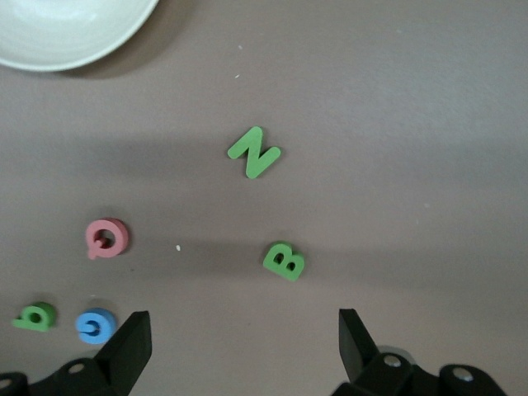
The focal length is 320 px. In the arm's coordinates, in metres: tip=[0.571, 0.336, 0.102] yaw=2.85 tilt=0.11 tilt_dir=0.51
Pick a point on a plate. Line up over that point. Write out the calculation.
Plate: pixel (46, 35)
Spot straight below the gripper: (260, 247)
Error right in the picture ≈ -0.150 m
Error up in the picture ≈ 0.164 m
Picture right, in the arm's axes = (cos(yaw), sin(yaw)) = (cos(2.85), sin(2.85)) = (-0.958, 0.287)
Picture up, in the arm's axes = (-sin(yaw), cos(yaw)) = (-0.287, -0.958)
Move = error right × picture right + error up × picture up = -0.150 × (-0.958, 0.287) + 0.164 × (-0.287, -0.958) = (0.097, -0.200) m
New position = tip + move = (0.571, 0.336) + (0.097, -0.200) = (0.668, 0.136) m
Length of the move = √(0.097² + (-0.200)²) = 0.222 m
Lined up to begin with (within 0.02 m)? 0.222 ≥ 0.02, so no
